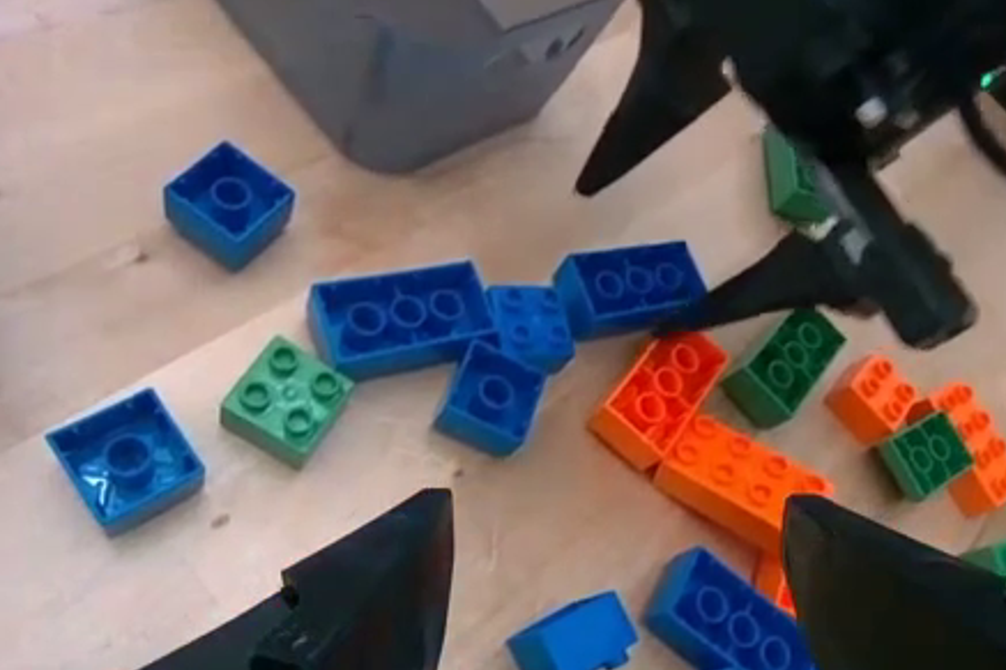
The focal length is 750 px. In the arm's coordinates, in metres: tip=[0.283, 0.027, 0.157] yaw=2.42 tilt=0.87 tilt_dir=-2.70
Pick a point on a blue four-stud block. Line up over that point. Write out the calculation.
Blue four-stud block: pixel (576, 645)
Spot straight below the gripper: (365, 653)
Offset right in the picture ≈ 0.063 m
Offset up in the picture ≈ 0.002 m
Picture right, in the arm's axes = (cos(yaw), sin(yaw)) = (cos(2.42), sin(2.42)) = (-0.751, 0.661)
Picture up, in the arm's axes = (-sin(yaw), cos(yaw)) = (-0.661, -0.751)
Move = offset right · picture right + offset up · picture up = 0.063 · (-0.751, 0.661) + 0.002 · (-0.661, -0.751) = (-0.049, 0.040) m
Goal = tip + move = (0.283, 0.027) + (-0.049, 0.040) = (0.234, 0.067) m
Length of the move = √((-0.049)² + 0.040²) = 0.063 m
Lined up before the move (within 0.02 m)? 0.063 ≥ 0.02, so no
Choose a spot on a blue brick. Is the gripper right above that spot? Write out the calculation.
Blue brick: pixel (127, 457)
Spot straight below the gripper: (365, 653)
Offset right in the picture ≈ -0.081 m
Offset up in the picture ≈ 0.054 m
Picture right, in the arm's axes = (cos(yaw), sin(yaw)) = (cos(2.42), sin(2.42)) = (-0.751, 0.661)
Picture up, in the arm's axes = (-sin(yaw), cos(yaw)) = (-0.661, -0.751)
Move = offset right · picture right + offset up · picture up = -0.081 · (-0.751, 0.661) + 0.054 · (-0.661, -0.751) = (0.025, -0.094) m
Goal = tip + move = (0.283, 0.027) + (0.025, -0.094) = (0.308, -0.067) m
Length of the move = √(0.025² + (-0.094)²) = 0.097 m
Lined up (within 0.02 m)? 0.097 ≥ 0.02, so no
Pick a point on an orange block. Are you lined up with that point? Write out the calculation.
Orange block: pixel (638, 422)
Spot straight below the gripper: (365, 653)
Offset right in the picture ≈ 0.096 m
Offset up in the picture ≈ 0.091 m
Picture right, in the arm's axes = (cos(yaw), sin(yaw)) = (cos(2.42), sin(2.42)) = (-0.751, 0.661)
Picture up, in the arm's axes = (-sin(yaw), cos(yaw)) = (-0.661, -0.751)
Move = offset right · picture right + offset up · picture up = 0.096 · (-0.751, 0.661) + 0.091 · (-0.661, -0.751) = (-0.132, -0.005) m
Goal = tip + move = (0.283, 0.027) + (-0.132, -0.005) = (0.151, 0.022) m
Length of the move = √((-0.132)² + (-0.005)²) = 0.132 m
Lined up (within 0.02 m)? 0.132 ≥ 0.02, so no
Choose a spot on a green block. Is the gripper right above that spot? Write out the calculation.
Green block: pixel (286, 399)
Spot straight below the gripper: (365, 653)
Offset right in the picture ≈ -0.037 m
Offset up in the picture ≈ 0.079 m
Picture right, in the arm's axes = (cos(yaw), sin(yaw)) = (cos(2.42), sin(2.42)) = (-0.751, 0.661)
Picture up, in the arm's axes = (-sin(yaw), cos(yaw)) = (-0.661, -0.751)
Move = offset right · picture right + offset up · picture up = -0.037 · (-0.751, 0.661) + 0.079 · (-0.661, -0.751) = (-0.024, -0.084) m
Goal = tip + move = (0.283, 0.027) + (-0.024, -0.084) = (0.259, -0.057) m
Length of the move = √((-0.024)² + (-0.084)²) = 0.087 m
Lined up (within 0.02 m)? 0.087 ≥ 0.02, so no
